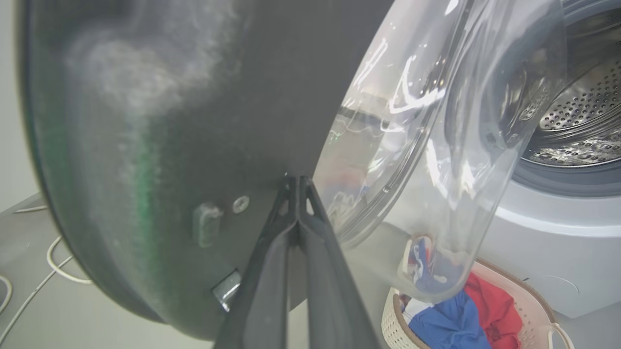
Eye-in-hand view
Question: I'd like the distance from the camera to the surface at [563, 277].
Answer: 49.1 centimeters

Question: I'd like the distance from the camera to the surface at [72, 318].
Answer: 48.4 centimeters

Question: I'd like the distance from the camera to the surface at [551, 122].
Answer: 66.8 centimeters

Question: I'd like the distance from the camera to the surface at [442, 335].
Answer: 42.3 centimeters

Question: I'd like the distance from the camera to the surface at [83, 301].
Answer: 51.0 centimeters

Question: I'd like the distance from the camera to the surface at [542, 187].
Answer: 43.6 centimeters

